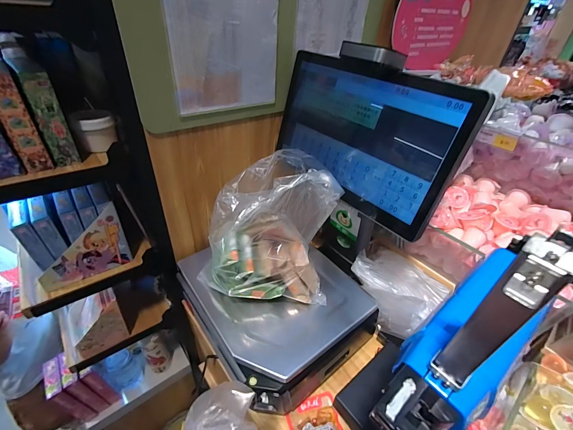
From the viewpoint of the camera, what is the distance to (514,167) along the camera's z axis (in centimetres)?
60.0

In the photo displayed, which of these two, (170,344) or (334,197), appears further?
(170,344)

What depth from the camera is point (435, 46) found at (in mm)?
861

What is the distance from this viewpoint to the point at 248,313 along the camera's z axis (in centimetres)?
59.0

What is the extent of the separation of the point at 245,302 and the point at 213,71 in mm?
447

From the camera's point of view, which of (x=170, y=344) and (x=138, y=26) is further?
(x=170, y=344)

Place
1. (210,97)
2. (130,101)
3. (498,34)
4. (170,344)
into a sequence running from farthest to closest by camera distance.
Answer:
1. (498,34)
2. (170,344)
3. (210,97)
4. (130,101)

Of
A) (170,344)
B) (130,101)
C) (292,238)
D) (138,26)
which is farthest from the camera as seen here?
(170,344)

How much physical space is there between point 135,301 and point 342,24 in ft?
3.03

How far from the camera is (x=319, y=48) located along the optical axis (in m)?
0.64

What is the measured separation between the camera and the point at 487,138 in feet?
1.94

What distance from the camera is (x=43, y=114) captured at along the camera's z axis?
16.96 inches

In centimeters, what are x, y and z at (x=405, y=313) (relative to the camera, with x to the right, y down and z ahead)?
(21.9, 18.3, 52.6)

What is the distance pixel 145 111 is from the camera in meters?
0.48

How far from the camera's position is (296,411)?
0.56m

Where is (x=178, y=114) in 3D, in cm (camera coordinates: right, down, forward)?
(-19.4, -18.0, 51.0)

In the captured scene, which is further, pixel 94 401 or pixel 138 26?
pixel 94 401

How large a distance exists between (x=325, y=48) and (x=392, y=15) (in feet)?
0.76

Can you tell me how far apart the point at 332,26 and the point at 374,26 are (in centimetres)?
15.3

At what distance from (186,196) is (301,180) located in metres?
0.29

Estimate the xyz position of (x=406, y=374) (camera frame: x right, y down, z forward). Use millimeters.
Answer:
(123, 163, 290)

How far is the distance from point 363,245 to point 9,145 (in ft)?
2.22

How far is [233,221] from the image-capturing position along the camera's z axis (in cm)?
46.3
